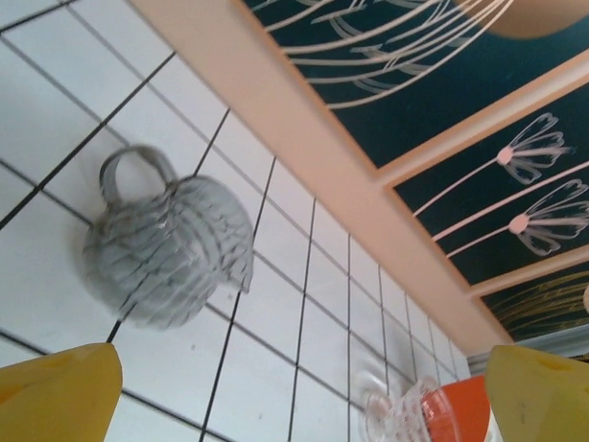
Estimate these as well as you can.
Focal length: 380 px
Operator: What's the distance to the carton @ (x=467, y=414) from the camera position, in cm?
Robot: 48.8
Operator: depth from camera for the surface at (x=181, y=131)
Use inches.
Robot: 17.3
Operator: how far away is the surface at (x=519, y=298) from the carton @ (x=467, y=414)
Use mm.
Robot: 382
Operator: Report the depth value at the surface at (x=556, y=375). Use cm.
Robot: 7.3
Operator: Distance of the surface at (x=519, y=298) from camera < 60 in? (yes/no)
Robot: Yes
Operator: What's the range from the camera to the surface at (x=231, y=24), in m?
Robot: 0.474
